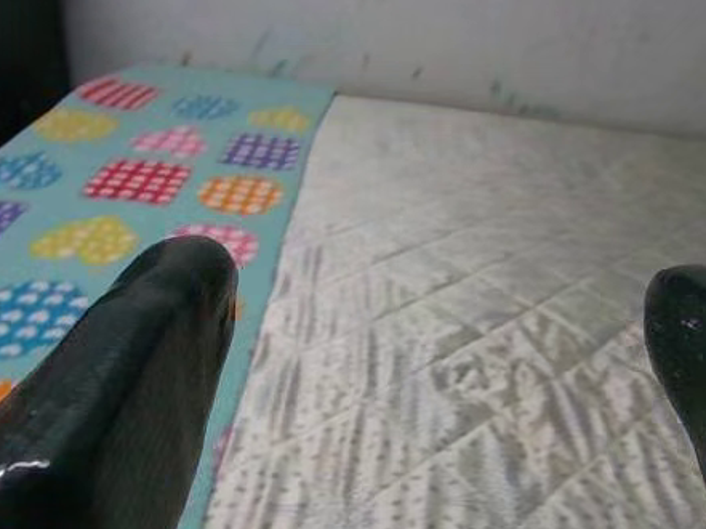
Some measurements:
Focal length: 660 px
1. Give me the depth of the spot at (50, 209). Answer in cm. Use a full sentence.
The spot at (50, 209) sits 89.7 cm from the camera.
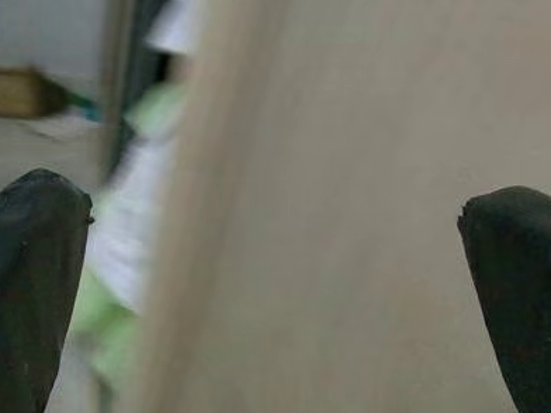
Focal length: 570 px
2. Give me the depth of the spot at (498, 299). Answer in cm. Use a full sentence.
The spot at (498, 299) sits 9.4 cm from the camera.
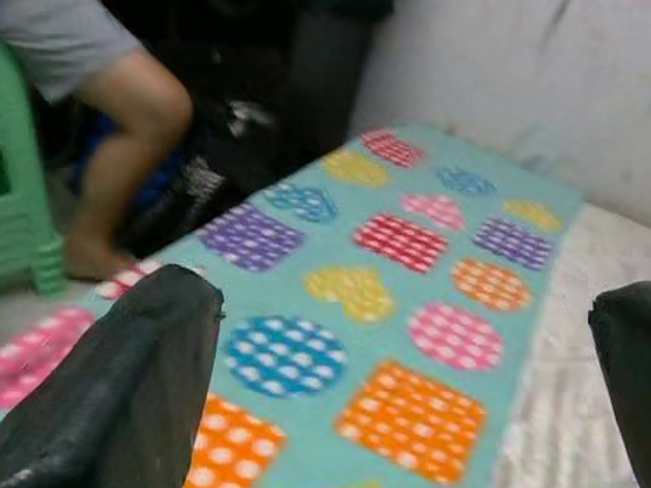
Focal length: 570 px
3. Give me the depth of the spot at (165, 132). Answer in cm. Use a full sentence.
The spot at (165, 132) sits 102.1 cm from the camera.
